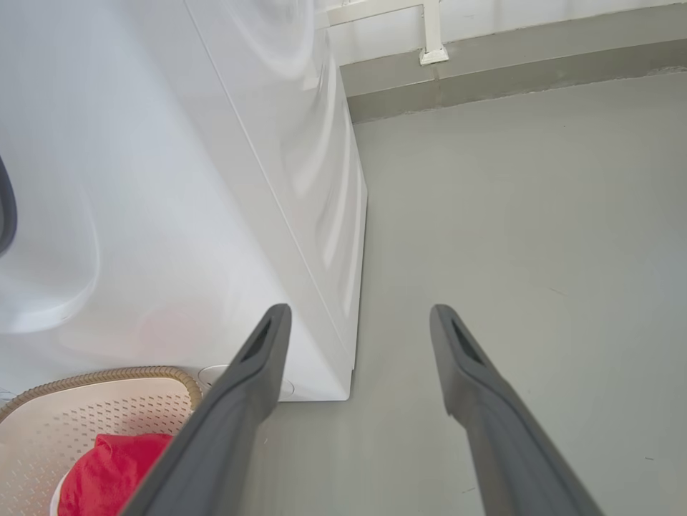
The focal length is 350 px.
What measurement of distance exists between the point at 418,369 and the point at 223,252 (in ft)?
1.049

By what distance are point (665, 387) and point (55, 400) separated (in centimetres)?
71.5

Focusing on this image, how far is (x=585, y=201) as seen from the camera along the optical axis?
1.902 ft

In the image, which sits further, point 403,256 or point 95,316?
point 403,256

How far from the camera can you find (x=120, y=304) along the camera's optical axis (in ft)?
0.991

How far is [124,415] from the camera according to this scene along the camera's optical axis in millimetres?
433

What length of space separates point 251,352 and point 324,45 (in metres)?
0.482

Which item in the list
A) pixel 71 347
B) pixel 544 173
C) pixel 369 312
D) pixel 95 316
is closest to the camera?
pixel 95 316

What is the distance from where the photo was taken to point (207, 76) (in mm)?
191

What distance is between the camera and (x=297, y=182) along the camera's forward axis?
12.57 inches

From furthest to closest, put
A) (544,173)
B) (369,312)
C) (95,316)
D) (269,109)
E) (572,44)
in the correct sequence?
(572,44)
(544,173)
(369,312)
(95,316)
(269,109)

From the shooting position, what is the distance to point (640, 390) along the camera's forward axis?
1.238 feet

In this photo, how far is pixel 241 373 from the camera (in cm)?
7.7

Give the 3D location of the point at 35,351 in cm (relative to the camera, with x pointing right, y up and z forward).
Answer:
(-35.3, -10.7, 39.4)

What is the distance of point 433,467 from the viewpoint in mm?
380

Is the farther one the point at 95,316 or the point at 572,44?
the point at 572,44

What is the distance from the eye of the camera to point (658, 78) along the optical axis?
75.4cm

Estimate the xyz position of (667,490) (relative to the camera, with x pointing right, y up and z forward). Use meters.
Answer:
(0.309, -0.222, 0.314)

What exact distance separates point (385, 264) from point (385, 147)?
36.9 cm

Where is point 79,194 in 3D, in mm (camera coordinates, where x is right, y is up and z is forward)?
(-164, 39, 215)

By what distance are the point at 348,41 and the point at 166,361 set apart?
37.29 inches

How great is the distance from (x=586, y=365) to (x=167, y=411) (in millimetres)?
506

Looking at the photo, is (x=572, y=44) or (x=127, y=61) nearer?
(x=127, y=61)
